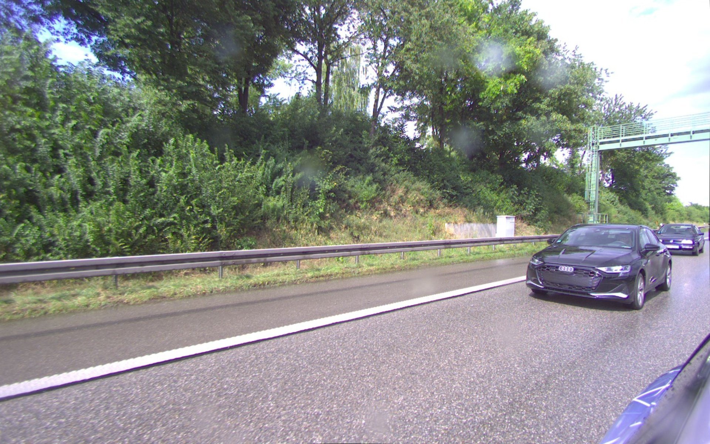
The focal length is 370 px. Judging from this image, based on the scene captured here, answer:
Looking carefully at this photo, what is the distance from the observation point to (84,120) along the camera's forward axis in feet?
30.9

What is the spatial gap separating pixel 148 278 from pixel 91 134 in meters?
4.33

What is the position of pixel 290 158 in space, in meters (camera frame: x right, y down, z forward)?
(-2.33, -2.21, 14.31)

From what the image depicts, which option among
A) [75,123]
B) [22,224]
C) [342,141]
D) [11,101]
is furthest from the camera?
[342,141]

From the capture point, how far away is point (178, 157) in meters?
11.3

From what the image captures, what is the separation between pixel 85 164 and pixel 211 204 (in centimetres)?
307

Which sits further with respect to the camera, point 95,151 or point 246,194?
point 246,194

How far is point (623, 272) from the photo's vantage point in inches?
239

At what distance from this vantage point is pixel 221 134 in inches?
563

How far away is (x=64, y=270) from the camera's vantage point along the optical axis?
608 centimetres

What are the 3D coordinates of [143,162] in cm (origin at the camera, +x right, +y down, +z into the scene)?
(-554, -142, 983)

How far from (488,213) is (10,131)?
21.8 metres

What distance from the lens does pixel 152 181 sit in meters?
10.4

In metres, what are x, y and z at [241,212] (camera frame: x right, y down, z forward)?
(-3.55, -0.17, 11.98)

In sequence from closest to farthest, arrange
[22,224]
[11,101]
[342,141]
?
[22,224] → [11,101] → [342,141]

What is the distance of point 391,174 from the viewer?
2009 centimetres

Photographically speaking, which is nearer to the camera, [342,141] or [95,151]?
[95,151]

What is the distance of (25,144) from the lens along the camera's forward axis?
854cm

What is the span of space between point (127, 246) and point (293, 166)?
629 cm

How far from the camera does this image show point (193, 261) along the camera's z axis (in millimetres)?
7411

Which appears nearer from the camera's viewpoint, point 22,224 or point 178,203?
point 22,224

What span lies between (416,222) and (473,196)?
6.60 metres

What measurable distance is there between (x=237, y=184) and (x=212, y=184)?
7.50 ft
